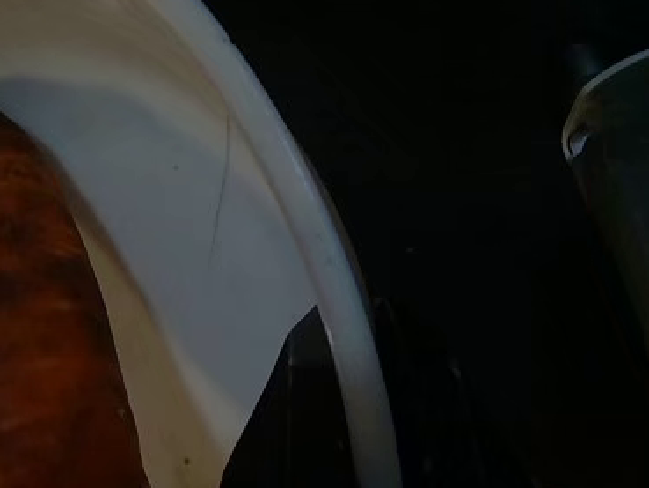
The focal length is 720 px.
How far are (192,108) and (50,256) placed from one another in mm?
37

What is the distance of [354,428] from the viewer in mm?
74

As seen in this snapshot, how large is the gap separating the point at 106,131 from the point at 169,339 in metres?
0.040

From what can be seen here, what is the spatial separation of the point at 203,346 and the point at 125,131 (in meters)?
0.041

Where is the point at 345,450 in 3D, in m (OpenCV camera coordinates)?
(0.002, 0.021, 0.073)

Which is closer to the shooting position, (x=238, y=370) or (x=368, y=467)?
(x=368, y=467)

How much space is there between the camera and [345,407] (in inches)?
2.97

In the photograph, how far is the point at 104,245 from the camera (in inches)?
5.40

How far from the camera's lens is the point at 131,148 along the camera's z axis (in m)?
0.129

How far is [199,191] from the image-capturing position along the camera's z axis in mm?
124

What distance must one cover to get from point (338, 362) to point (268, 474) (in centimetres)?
1.3

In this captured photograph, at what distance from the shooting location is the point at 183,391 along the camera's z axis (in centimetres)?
13.6

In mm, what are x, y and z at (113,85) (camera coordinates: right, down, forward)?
(-37, -28, 125)

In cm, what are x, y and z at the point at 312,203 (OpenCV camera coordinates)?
(-0.1, -0.4, 7.4)

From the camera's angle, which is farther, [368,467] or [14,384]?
[14,384]

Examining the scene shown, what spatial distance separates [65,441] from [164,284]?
1.36 inches

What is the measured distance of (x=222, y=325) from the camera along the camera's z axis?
12.7 cm

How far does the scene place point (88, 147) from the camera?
133mm

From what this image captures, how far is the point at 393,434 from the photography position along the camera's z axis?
74mm

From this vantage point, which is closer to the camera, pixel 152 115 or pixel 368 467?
pixel 368 467

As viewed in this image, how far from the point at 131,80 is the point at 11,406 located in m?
0.056
